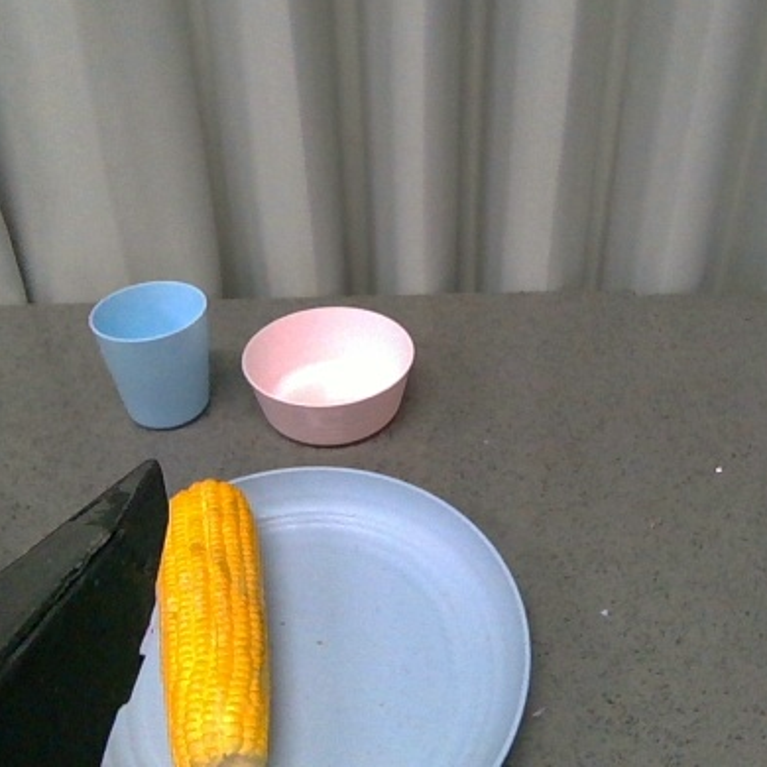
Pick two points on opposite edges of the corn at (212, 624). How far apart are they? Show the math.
True span ≈ 4.7 cm
Endpoints: (161, 628), (265, 621)
Span in pixels = √((265 − 161)² + (628 − 621)²) = 104 px
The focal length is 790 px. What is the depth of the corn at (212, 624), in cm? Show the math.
Depth = focal length × true span ÷ span in pixels = 790 × 4.7 ÷ 104 = 35.7 cm
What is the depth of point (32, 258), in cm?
69.8
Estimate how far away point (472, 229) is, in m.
0.72
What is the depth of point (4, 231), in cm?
68.7
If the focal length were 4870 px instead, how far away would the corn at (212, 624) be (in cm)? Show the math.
Depth = focal length × true span ÷ span in pixels = 4870 × 4.7 ÷ 104 = 220.1 cm
